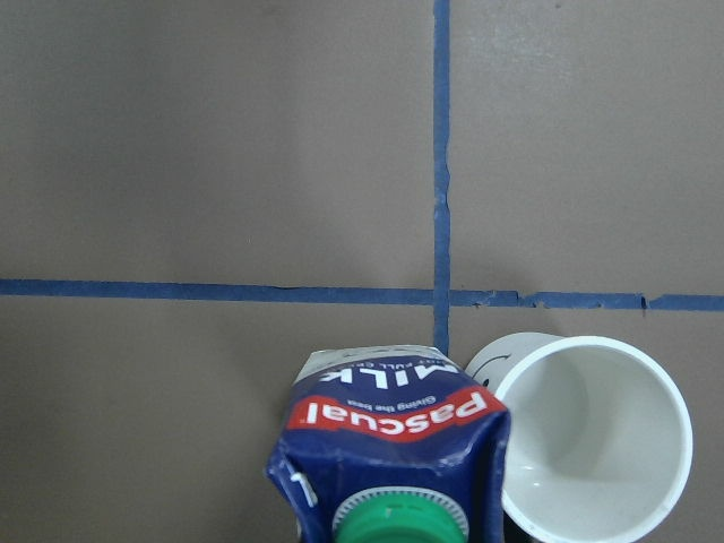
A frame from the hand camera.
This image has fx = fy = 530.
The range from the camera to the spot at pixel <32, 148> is 12 inches.
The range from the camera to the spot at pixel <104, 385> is 12 inches.
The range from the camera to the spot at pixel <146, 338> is 12 inches.
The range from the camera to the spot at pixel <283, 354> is 12 inches.
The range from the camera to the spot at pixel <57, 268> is 12 inches.
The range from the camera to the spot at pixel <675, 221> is 13 inches.
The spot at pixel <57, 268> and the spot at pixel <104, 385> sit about 3 inches from each other.
